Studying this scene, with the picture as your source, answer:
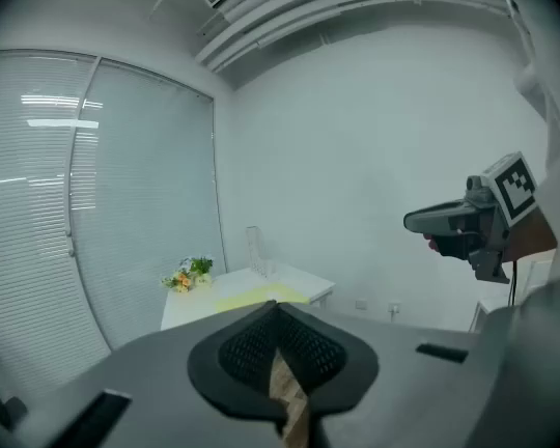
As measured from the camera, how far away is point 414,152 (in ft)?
2.745

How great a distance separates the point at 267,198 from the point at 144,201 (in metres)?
0.979

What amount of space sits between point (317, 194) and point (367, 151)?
491 millimetres

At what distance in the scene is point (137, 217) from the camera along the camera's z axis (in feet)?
2.641

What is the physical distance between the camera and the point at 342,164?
109.1cm

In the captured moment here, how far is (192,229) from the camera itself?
115.0 centimetres

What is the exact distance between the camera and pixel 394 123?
878 millimetres

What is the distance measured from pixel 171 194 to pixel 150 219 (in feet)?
0.799

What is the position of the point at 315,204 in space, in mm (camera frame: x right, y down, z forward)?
(282, -152, 1210)

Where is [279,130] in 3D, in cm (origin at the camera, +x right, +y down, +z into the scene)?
(-0.3, -87.3, 133.0)

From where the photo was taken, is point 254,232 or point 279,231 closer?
point 254,232

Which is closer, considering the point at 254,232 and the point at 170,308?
the point at 170,308

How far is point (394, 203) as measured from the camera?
933 millimetres

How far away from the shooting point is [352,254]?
108.7 centimetres

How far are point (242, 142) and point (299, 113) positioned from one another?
664mm

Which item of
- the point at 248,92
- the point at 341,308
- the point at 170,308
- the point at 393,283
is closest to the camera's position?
the point at 170,308

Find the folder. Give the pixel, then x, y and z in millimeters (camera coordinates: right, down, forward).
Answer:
(248, 298), at (-136, 319, 625)

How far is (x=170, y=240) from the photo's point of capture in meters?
0.998
